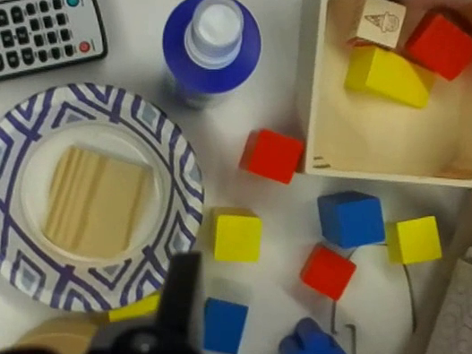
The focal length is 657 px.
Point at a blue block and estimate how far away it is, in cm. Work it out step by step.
Position in the image: (353, 221)
Edge pixels: (347, 192), (356, 247)
Apparent span = sqrt((356 - 347)^2 + (247 - 192)^2) = 56 px
True span ≈ 3.9 cm
Distance from the camera = focal length * true span / apparent span = 657 * 3.9 / 56 = 45.8 cm
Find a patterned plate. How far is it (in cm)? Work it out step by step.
Position in the image: (175, 177)
Edge pixels: (15, 286), (156, 106)
Apparent span = sqrt((156 - 15)^2 + (286 - 106)^2) = 229 px
True span ≈ 15.0 cm
Distance from the camera = focal length * true span / apparent span = 657 * 15.0 / 229 = 43.0 cm
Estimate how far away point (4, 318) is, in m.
0.463
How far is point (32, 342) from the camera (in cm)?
43.2
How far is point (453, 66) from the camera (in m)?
0.477
